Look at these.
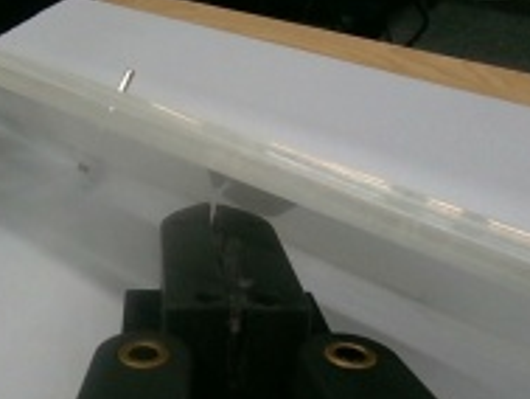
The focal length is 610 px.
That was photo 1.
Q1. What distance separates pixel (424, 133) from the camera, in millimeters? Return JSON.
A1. {"answer_mm": 405}

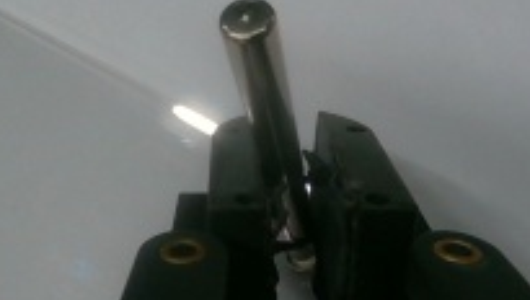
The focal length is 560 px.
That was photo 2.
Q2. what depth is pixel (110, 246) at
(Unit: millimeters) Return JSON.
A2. {"answer_mm": 127}

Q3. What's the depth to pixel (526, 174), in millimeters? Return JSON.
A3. {"answer_mm": 119}

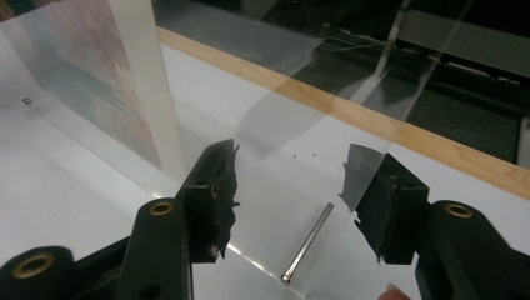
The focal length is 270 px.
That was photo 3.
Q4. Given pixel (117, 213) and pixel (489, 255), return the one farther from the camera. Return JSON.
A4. {"answer": "pixel (117, 213)"}

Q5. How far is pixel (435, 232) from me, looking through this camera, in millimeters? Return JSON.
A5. {"answer_mm": 63}

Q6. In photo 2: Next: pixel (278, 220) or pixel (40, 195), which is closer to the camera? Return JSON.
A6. {"answer": "pixel (278, 220)"}

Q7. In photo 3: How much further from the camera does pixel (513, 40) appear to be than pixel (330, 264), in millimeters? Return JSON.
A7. {"answer_mm": 1006}

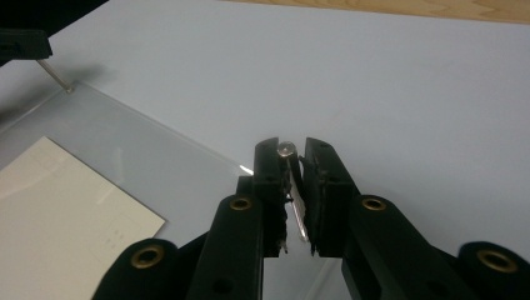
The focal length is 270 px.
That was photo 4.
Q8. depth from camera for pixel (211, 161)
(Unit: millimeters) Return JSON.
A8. {"answer_mm": 182}

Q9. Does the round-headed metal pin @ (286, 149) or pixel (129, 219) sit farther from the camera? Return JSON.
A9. {"answer": "pixel (129, 219)"}

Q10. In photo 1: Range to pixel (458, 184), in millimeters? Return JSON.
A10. {"answer_mm": 367}

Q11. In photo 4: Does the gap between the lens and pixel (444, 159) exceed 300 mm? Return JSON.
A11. {"answer": false}

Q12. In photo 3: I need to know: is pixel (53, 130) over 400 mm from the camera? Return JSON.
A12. {"answer": false}

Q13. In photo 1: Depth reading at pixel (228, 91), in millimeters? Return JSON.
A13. {"answer_mm": 453}

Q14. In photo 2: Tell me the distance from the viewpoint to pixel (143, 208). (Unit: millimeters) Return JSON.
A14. {"answer_mm": 130}

